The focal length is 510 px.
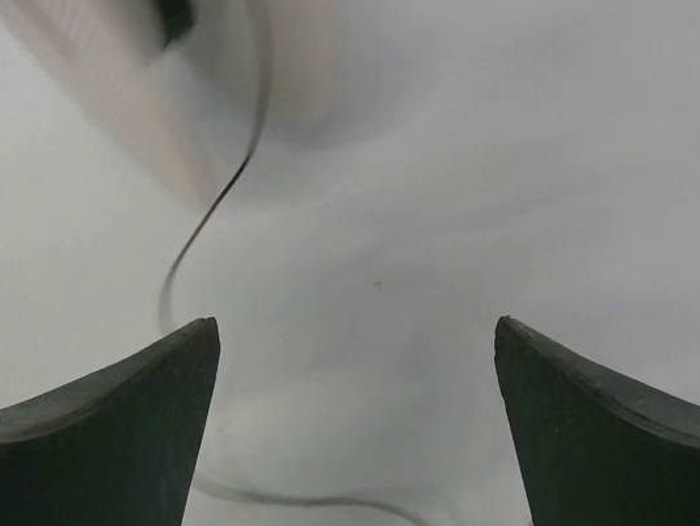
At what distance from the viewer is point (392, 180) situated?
0.334 m

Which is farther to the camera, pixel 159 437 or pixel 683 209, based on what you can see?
pixel 683 209

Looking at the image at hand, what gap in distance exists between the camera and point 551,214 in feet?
1.101

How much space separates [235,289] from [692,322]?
29.0 centimetres

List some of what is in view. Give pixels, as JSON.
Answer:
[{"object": "hair-thin dark cable", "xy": [215, 205]}]

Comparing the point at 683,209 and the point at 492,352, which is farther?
the point at 683,209

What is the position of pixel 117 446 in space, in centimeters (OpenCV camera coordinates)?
(-4.1, 3.2, 8.9)

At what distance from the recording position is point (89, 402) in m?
0.087

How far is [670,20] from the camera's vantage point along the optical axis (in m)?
0.393

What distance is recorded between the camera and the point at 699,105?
1.219ft

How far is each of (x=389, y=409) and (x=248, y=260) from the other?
12.2 centimetres

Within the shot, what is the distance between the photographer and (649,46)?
0.384 metres

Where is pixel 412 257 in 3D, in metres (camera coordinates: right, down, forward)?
(0.039, -0.004, 0.319)

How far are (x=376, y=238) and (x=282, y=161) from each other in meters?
0.079

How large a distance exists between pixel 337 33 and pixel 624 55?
0.216 meters

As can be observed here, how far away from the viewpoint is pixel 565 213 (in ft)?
1.104

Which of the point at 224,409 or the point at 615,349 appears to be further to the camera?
the point at 615,349

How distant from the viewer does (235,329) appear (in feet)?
0.979
